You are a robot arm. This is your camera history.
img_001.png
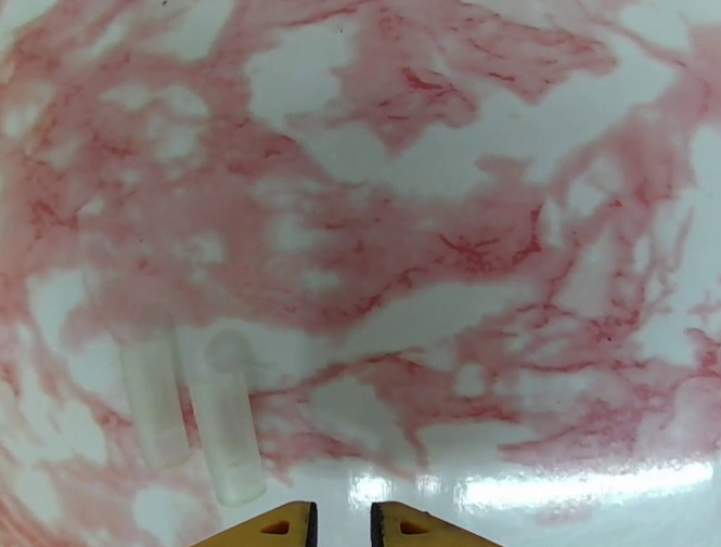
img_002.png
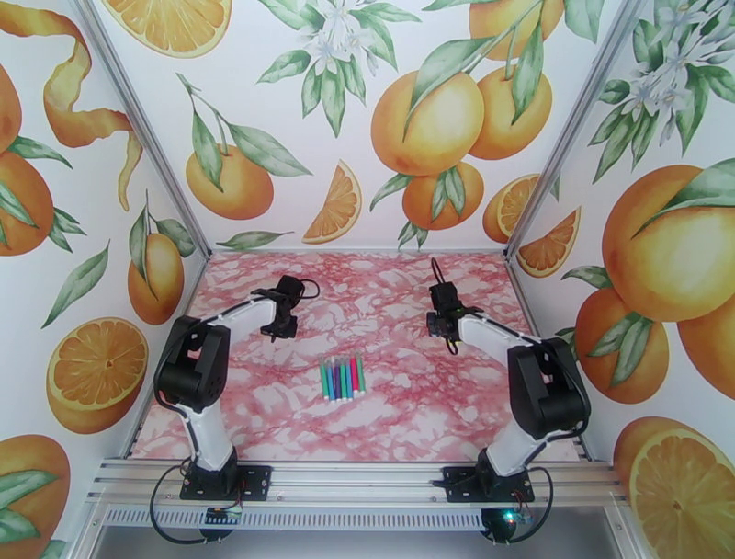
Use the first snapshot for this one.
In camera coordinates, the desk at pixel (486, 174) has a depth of 3.8 in.
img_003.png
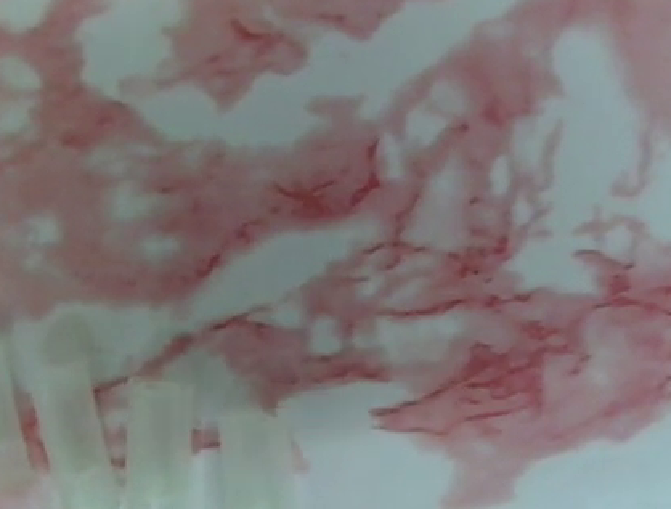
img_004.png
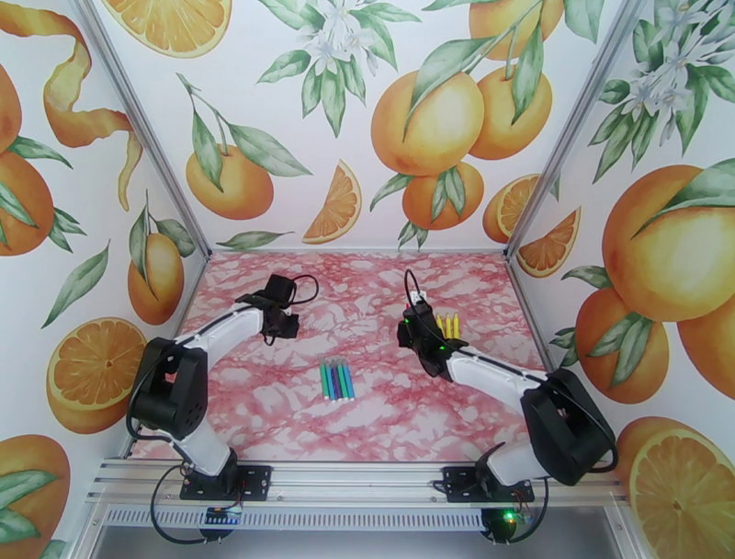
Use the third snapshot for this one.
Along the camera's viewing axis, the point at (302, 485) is 5.8 in out.
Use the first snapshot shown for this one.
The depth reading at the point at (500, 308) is 3.9 in.
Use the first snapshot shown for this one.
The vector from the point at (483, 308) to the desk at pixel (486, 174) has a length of 1.2 in.
